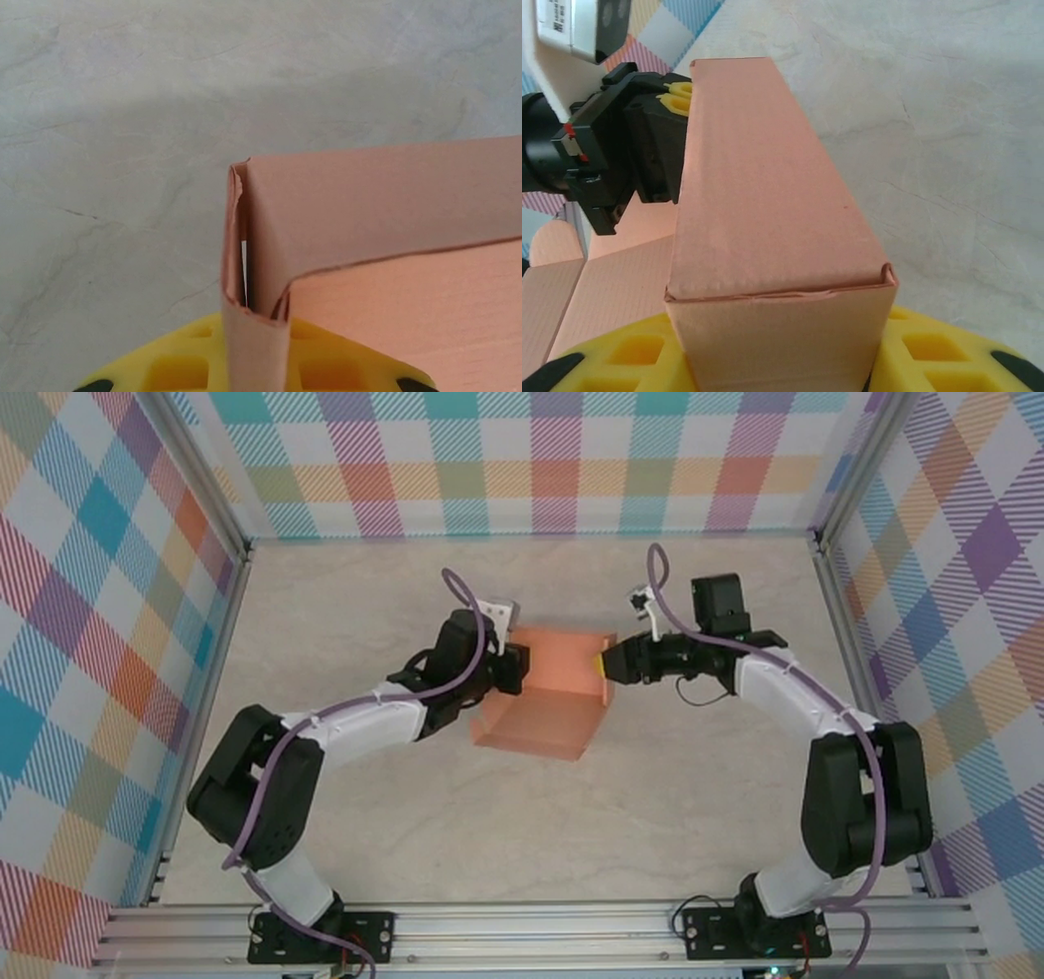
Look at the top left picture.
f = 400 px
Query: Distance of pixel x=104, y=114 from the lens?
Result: 24.6 centimeters.
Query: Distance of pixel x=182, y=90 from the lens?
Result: 27.4 centimeters.
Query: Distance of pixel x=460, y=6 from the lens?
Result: 45.7 centimeters.
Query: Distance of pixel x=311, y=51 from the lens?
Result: 33.6 centimeters.
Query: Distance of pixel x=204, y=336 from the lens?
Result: 7.8 centimeters.
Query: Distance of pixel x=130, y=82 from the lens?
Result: 26.3 centimeters.
